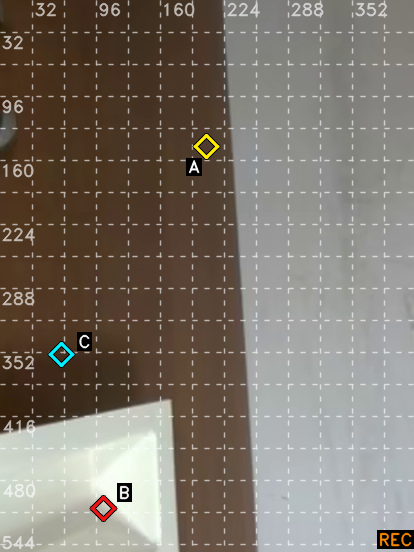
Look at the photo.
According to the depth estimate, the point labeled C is 36.0 centimeters from the camera.
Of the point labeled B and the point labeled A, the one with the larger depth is the point labeled A.
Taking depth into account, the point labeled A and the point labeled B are 36.6 centimeters apart.
